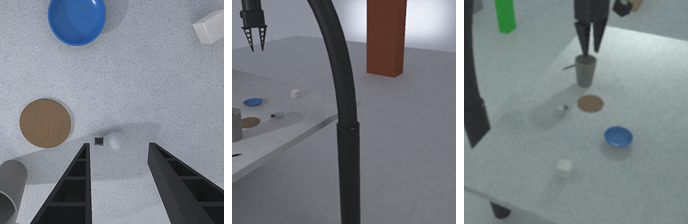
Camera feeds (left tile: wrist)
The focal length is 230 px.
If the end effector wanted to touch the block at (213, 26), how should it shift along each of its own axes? 162 millimeters right, 75 millimeters up, 233 millimeters forward
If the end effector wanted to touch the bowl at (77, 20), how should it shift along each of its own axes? 35 millimeters left, 85 millimeters up, 267 millimeters forward
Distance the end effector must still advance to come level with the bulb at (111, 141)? ~230 millimeters
